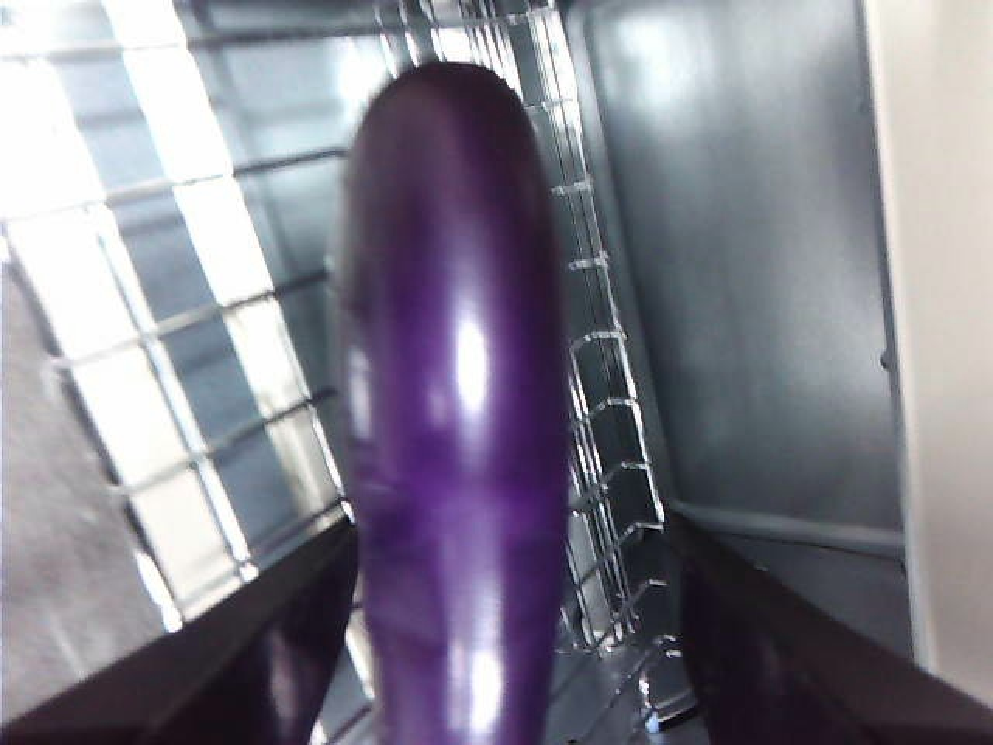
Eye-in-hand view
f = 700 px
Input: From the end effector's own viewpoint, up or down to point at the eggplant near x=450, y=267?
A) down
B) up
Output: B
Input: Relative to the gripper, how far over to the left or right is the eggplant?
Output: left by 0.010 metres
